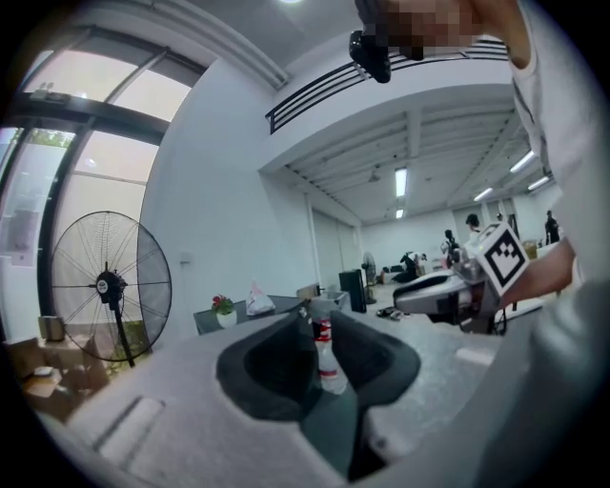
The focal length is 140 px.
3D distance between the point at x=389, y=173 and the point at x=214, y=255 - 296.8 cm
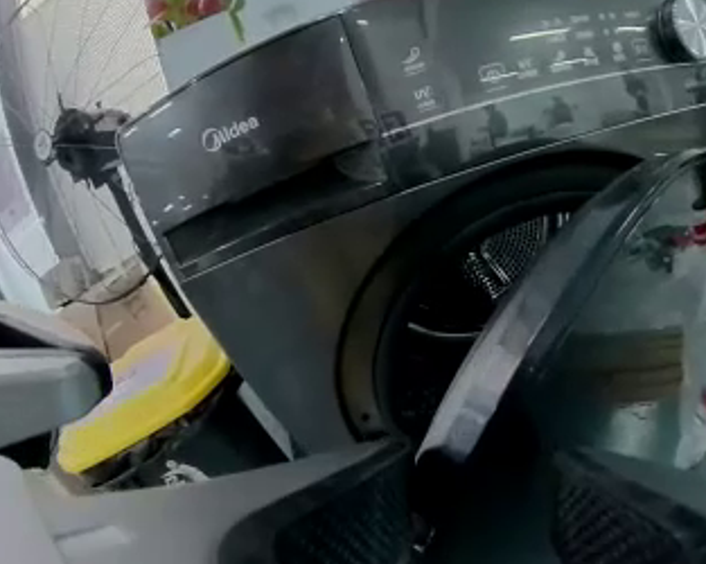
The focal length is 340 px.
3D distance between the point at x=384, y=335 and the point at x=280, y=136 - 18.0 cm
